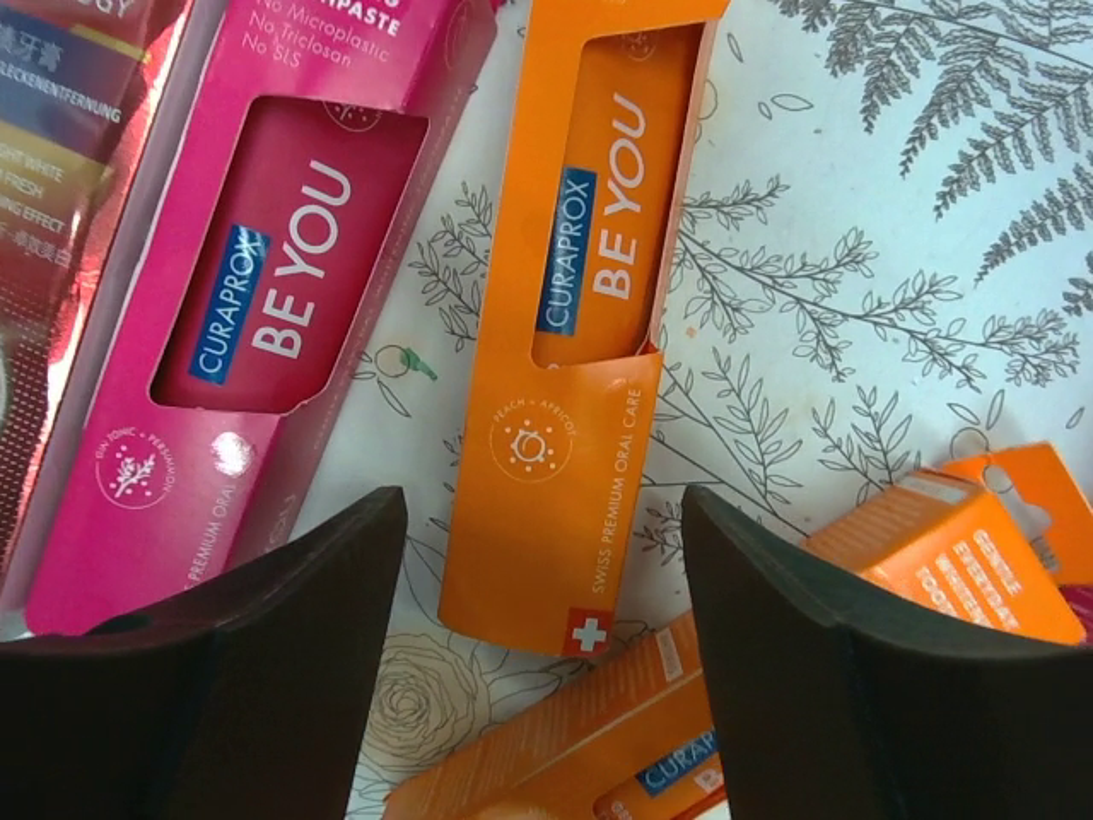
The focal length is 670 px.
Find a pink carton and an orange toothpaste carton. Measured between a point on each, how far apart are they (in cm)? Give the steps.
Pink carton: at (332, 101), depth ≈ 12.3 cm
Orange toothpaste carton: at (617, 743), depth ≈ 13.5 cm
Gap across the image ≈ 13.5 cm
Depth gap = 13.5 - 12.3 = 1.2 cm
Total distance = sqrt(gap across the image^2 + depth gap^2) = sqrt(13.5^2 + 1.2^2) = 13.6 cm
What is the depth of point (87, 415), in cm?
12.9
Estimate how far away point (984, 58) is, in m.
0.150
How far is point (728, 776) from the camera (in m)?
0.113
